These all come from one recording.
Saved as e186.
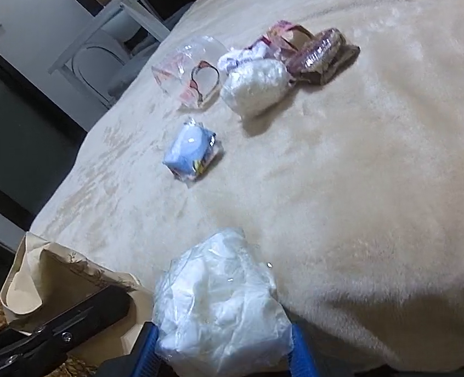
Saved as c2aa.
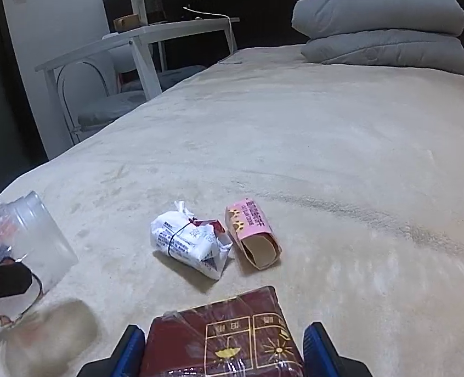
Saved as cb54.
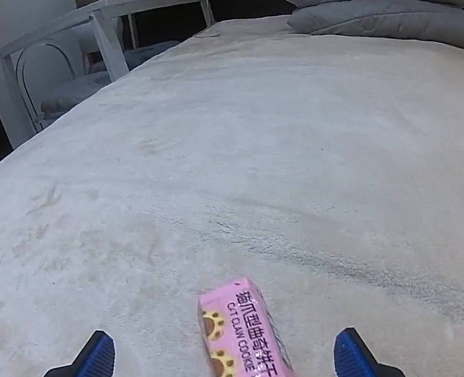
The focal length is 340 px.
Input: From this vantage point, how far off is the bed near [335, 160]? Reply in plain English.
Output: The depth is 0.272 metres.
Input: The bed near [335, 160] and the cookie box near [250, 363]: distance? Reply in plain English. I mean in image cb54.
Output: About 0.202 metres.
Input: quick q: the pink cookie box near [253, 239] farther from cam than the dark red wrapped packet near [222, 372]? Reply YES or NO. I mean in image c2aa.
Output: YES
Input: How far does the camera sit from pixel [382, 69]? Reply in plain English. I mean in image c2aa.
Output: Maybe 0.987 metres.
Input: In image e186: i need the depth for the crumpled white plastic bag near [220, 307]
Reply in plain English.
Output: The depth is 0.106 metres.
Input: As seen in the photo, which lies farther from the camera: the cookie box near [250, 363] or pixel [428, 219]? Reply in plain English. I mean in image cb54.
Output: That's pixel [428, 219].
